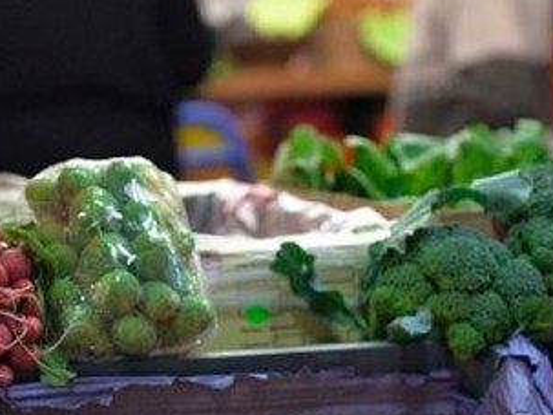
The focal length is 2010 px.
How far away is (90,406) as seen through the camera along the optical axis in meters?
2.26

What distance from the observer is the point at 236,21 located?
803cm

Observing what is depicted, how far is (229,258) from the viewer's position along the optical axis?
2.59m

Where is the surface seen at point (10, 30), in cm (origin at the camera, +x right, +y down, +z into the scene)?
(-57, -38, 429)

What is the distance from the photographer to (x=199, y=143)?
18.7 feet

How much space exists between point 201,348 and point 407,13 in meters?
5.99

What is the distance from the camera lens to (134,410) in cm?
228

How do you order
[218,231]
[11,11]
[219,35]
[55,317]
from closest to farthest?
[55,317]
[218,231]
[11,11]
[219,35]

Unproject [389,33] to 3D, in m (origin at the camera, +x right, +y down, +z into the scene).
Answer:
(0.45, -0.70, 8.11)

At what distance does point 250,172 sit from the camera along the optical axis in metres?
5.67

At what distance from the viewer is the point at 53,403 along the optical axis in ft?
7.32

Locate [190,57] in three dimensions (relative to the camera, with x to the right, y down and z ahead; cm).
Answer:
(-19, -33, 447)

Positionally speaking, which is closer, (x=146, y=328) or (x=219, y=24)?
(x=146, y=328)

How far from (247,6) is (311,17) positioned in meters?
0.32

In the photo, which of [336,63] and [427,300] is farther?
[336,63]

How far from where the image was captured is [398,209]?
301cm

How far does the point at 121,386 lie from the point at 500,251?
1.76ft

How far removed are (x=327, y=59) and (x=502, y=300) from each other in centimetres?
577

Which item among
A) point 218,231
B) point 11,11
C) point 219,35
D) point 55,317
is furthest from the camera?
point 219,35

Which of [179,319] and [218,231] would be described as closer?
[179,319]

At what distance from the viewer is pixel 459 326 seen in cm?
237

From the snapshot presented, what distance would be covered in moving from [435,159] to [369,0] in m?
4.96

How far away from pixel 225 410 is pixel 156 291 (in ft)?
0.54
